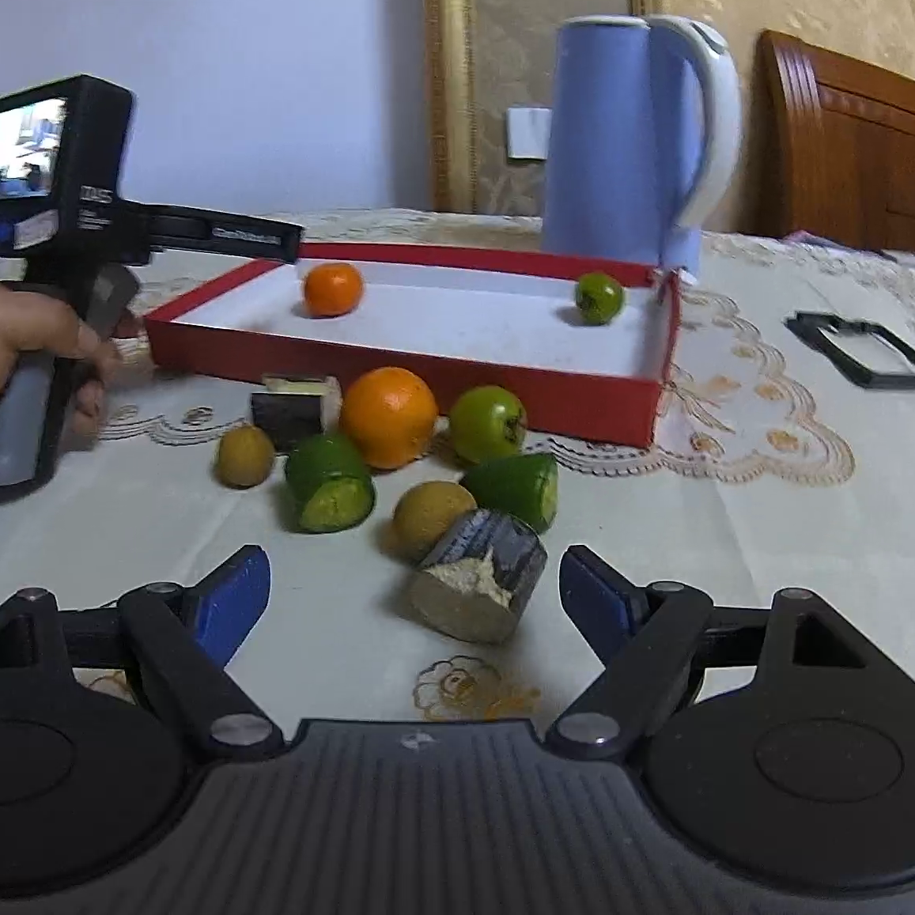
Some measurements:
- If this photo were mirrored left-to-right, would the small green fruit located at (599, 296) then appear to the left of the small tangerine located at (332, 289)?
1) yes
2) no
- 1
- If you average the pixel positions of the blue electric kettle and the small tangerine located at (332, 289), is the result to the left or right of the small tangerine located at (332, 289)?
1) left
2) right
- 2
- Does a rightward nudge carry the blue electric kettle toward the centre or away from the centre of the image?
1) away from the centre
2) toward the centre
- 1
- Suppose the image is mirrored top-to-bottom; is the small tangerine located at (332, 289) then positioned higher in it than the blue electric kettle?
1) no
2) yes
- 2
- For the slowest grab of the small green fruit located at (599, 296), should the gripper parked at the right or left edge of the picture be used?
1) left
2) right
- 1
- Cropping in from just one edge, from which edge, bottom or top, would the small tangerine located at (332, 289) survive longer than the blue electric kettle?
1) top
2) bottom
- 1
